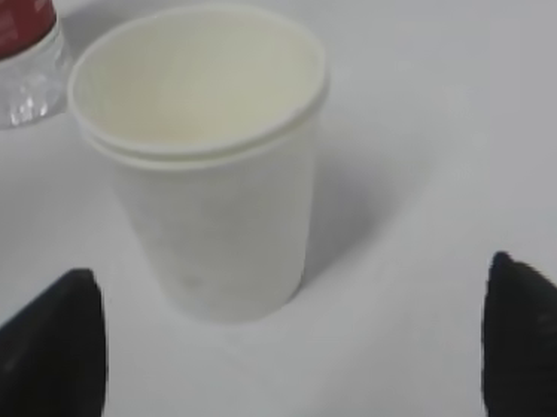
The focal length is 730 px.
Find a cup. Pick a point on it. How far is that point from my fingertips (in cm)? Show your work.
Where the fingertips would meet: at (295, 311), depth ≈ 12.1 cm
Cup: at (203, 157), depth ≈ 19.2 cm
Forward = object depth - fingertip depth = 19.2 - 12.1 = 7.1 cm
Right of the fingertips ≈ -2.5 cm
Down from the fingertips ≈ -2.6 cm
Straight-line distance = √(forward² + right² + down²) = √(7.1² + (-2.5)² + (-2.6)²) = 8.0 cm
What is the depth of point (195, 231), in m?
0.212
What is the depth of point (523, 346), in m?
0.103
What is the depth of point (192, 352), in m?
0.240
